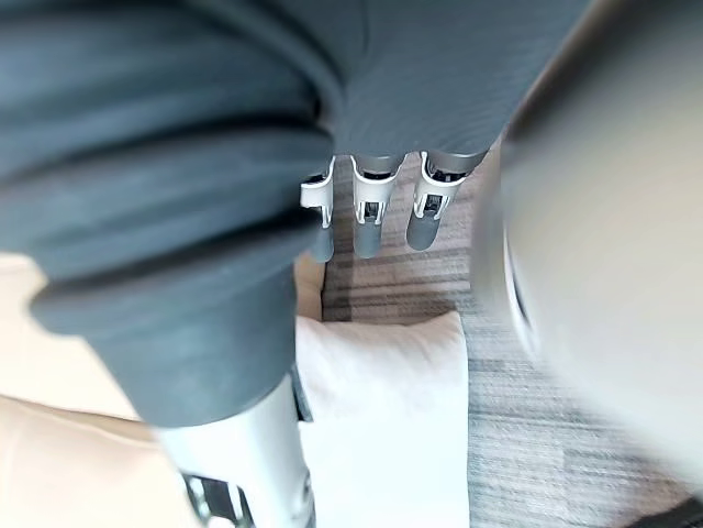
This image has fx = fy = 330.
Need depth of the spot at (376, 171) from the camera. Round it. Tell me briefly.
In camera coordinates, the spot at (376, 171) has a depth of 5 inches.
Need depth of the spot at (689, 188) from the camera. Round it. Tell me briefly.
In camera coordinates, the spot at (689, 188) has a depth of 4 inches.
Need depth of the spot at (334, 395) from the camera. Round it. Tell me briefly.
In camera coordinates, the spot at (334, 395) has a depth of 15 inches.
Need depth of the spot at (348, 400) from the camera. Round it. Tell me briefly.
In camera coordinates, the spot at (348, 400) has a depth of 16 inches.
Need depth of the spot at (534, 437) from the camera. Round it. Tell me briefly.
In camera coordinates, the spot at (534, 437) has a depth of 20 inches.
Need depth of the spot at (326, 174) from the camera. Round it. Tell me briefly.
In camera coordinates, the spot at (326, 174) has a depth of 5 inches.
